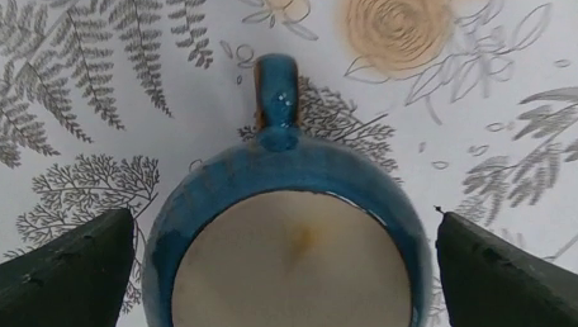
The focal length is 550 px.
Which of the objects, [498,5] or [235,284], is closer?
[235,284]

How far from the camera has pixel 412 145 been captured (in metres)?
0.20

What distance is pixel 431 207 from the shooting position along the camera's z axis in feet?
0.68

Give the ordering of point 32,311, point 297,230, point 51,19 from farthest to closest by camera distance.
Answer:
1. point 51,19
2. point 297,230
3. point 32,311

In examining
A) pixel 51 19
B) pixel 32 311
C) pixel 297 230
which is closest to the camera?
pixel 32 311

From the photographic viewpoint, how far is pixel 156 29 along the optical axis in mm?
194

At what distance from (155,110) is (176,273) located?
82mm

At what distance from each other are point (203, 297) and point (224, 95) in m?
0.09

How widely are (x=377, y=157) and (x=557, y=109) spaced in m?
0.07

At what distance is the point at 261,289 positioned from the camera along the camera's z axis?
13.3 cm

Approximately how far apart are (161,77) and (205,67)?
1.6 cm

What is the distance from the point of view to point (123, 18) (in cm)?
19.3

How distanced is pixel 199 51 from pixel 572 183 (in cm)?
14.9

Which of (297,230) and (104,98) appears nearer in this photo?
(297,230)

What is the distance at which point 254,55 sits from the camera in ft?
0.65

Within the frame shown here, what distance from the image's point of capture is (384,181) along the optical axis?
0.14 metres

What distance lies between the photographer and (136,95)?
0.645ft

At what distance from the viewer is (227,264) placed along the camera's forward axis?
13.2cm

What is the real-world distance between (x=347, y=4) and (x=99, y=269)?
0.13 metres

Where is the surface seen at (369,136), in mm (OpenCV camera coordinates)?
(30, -10, 202)

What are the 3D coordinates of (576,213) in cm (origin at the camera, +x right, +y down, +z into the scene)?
(11.0, 1.9, 20.9)

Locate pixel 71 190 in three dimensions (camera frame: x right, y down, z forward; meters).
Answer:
(-0.080, 0.010, 0.200)

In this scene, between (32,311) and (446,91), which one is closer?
(32,311)
